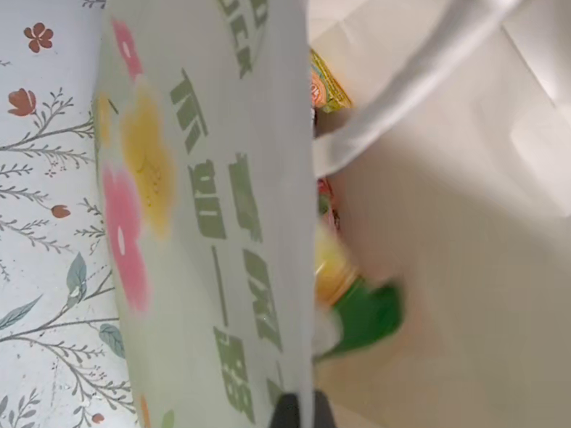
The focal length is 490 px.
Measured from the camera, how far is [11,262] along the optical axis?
0.949ft

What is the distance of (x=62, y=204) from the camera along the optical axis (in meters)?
0.299

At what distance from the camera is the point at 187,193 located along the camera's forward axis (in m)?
0.120

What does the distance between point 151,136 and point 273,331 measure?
0.251 feet

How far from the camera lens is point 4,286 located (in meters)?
0.288

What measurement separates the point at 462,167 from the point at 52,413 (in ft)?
0.841

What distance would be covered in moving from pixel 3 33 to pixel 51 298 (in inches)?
5.95

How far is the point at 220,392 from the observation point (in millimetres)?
126

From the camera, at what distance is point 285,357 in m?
0.088

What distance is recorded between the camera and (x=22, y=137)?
292 mm

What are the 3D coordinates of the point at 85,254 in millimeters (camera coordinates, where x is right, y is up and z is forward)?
(-120, -21, 304)

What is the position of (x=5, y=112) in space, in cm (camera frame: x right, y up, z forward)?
(-16.5, 5.7, 28.9)

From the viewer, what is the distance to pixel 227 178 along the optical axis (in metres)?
0.097

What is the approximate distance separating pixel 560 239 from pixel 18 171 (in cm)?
28.5

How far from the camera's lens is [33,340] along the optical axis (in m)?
0.293

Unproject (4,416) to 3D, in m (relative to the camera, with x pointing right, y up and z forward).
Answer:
(-0.153, -0.101, 0.287)
